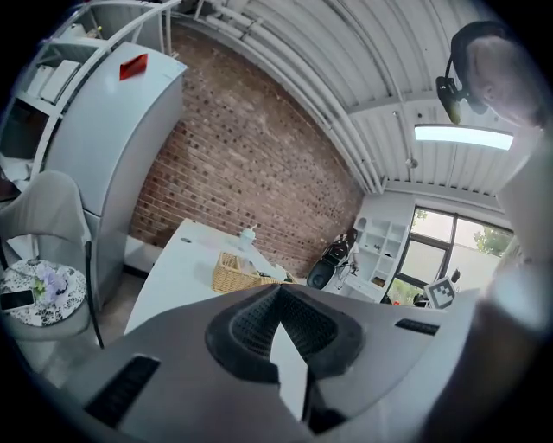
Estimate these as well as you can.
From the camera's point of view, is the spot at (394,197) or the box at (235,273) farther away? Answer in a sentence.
Between the spot at (394,197) and the box at (235,273), the one that lies farther from the camera is the spot at (394,197).
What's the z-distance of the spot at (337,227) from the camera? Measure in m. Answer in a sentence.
The spot at (337,227) appears at a camera distance of 2.387 metres.
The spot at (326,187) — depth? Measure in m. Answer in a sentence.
Measured from the camera, the spot at (326,187) is 1.960 metres away.
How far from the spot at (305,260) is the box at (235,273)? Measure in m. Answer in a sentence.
A string stretched from the box at (235,273) to the spot at (305,260) would measure 1.854 metres.
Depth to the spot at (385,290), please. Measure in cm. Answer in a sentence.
The distance from the camera to the spot at (385,290) is 166.4 centimetres.
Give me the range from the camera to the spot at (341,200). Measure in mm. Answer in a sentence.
The camera sees the spot at (341,200) at a depth of 2277 millimetres.
